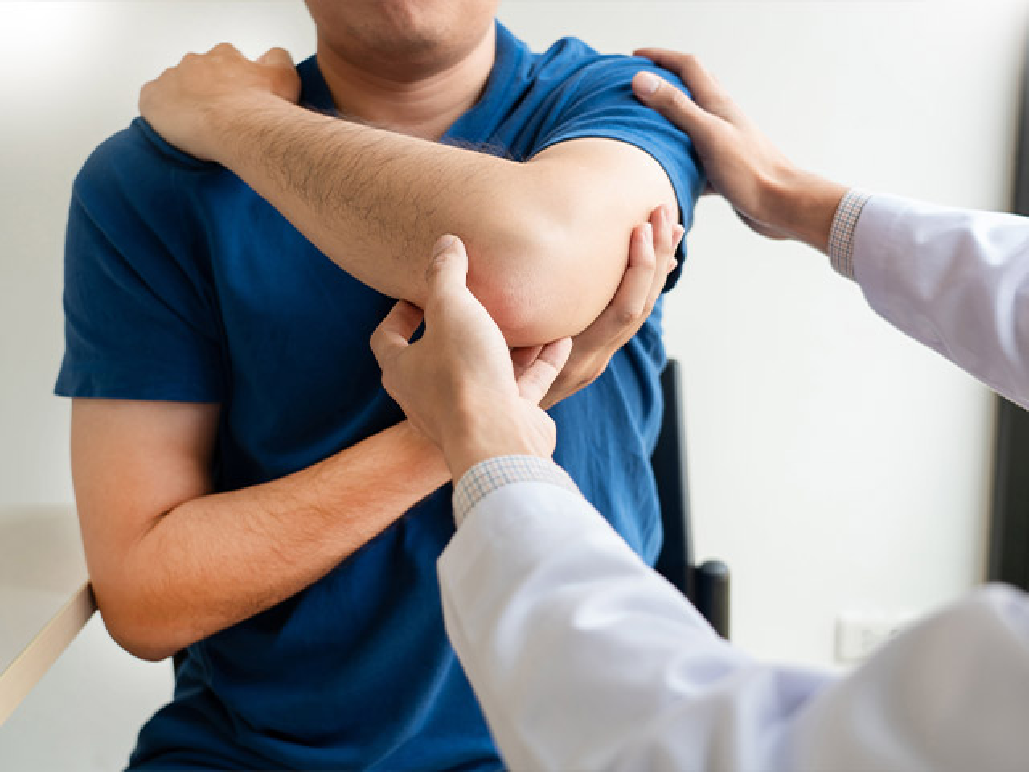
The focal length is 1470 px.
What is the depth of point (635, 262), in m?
1.073
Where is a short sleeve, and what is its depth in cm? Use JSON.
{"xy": [135, 283], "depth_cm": 121.8}
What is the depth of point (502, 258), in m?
1.011
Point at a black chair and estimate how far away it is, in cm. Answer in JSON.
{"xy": [677, 513], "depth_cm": 154.1}
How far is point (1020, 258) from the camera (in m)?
1.161
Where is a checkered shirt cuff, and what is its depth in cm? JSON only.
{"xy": [502, 478], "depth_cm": 87.1}
